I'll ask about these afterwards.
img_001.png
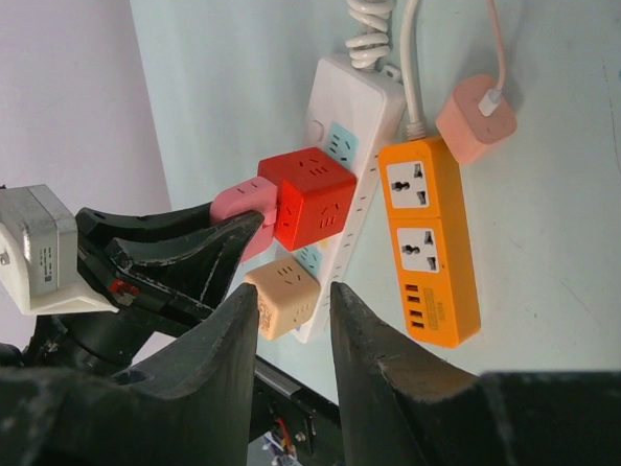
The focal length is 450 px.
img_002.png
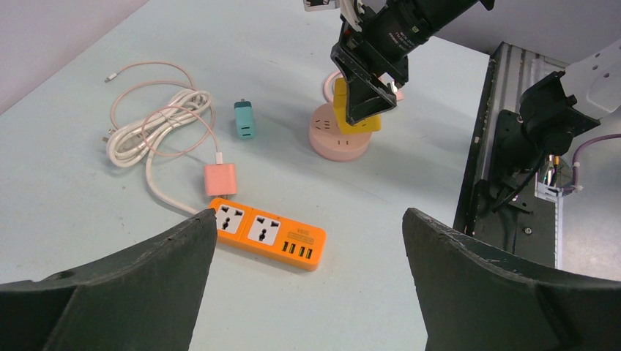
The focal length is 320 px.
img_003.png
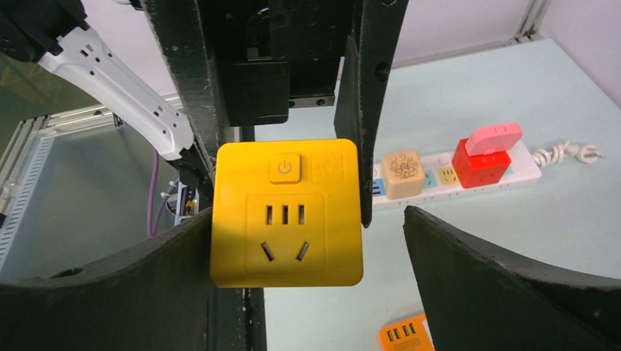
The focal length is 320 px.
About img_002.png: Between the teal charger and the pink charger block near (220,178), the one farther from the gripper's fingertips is the teal charger.
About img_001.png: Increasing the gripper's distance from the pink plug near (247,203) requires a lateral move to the right.
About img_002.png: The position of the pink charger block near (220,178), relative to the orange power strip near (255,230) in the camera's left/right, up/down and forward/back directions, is 5.2 centimetres to the left, 6.6 centimetres up and 2.8 centimetres forward.
